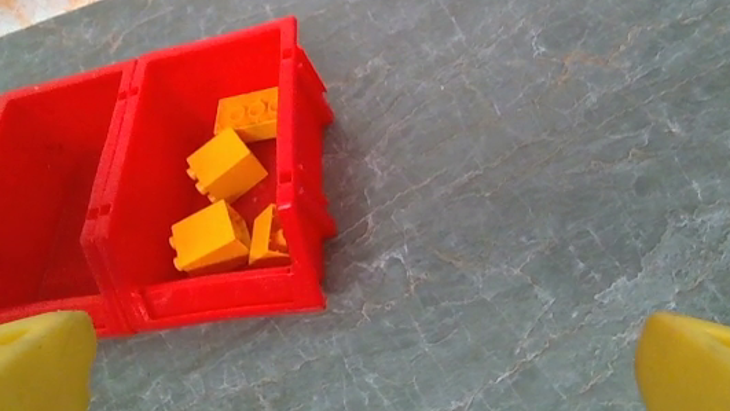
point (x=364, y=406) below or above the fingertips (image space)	below
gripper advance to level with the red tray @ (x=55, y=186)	0.297 m
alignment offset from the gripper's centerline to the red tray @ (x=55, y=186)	left 0.248 m and down 0.149 m
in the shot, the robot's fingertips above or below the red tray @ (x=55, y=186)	below
